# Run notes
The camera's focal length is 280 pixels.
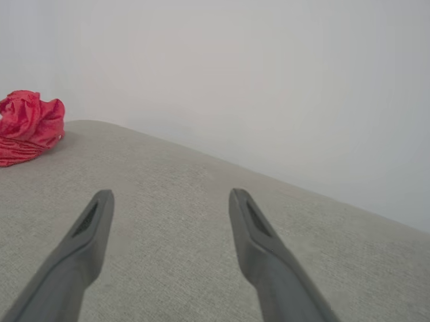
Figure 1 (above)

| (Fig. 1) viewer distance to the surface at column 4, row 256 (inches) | 10.3 |
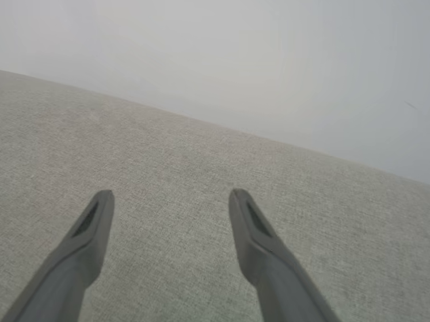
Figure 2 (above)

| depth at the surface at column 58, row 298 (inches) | 2.5 |
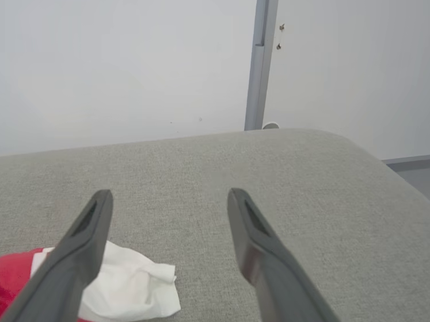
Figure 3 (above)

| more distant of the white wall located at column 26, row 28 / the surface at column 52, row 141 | surface at column 52, row 141 |
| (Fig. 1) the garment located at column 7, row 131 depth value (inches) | 14.8 |
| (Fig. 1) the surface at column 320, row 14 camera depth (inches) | 18.9 |
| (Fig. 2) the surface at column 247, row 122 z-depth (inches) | 20.0 |
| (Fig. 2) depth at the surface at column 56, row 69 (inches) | 22.4 |
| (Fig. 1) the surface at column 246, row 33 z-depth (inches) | 21.2 |
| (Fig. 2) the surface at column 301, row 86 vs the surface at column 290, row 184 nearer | surface at column 290, row 184 |
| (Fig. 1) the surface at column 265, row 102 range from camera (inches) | 22.9 |
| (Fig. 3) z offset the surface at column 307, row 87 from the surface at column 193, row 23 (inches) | 8.9 |
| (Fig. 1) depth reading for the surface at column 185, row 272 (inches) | 10.8 |
